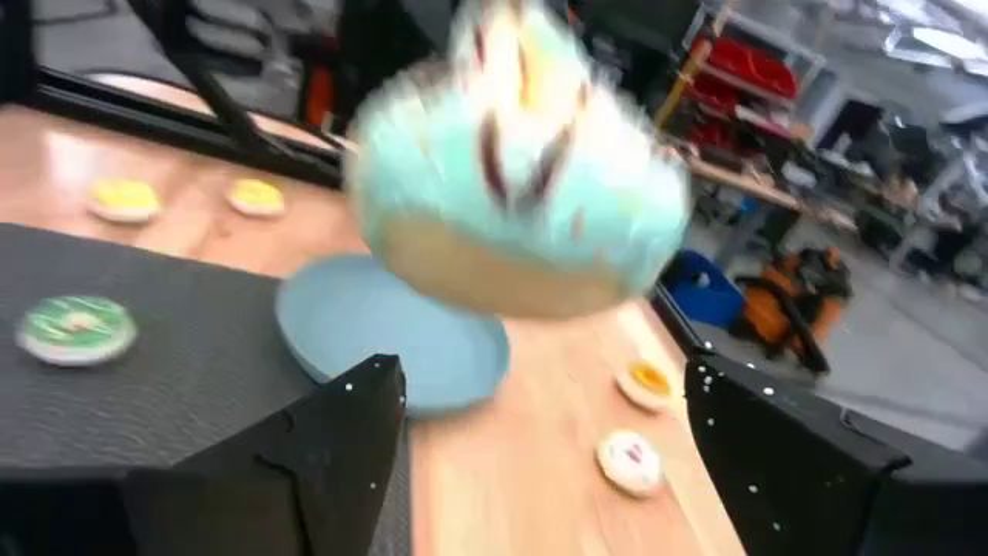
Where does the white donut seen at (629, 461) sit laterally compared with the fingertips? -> For the white donut seen at (629, 461): 81 millimetres right.
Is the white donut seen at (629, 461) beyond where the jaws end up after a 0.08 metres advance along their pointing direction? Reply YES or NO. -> YES
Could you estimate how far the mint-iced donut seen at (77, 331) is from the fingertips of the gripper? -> I estimate 303 millimetres.
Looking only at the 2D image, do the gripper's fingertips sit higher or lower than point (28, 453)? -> In the 2D image, the gripper's fingertips appear higher than point (28, 453).
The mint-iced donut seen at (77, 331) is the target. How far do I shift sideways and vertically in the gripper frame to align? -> The sideways and vertical offset from the gripper's axis to the mint-iced donut seen at (77, 331) is 249 millimetres left and 69 millimetres down.
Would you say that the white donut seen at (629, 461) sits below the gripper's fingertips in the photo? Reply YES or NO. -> YES.
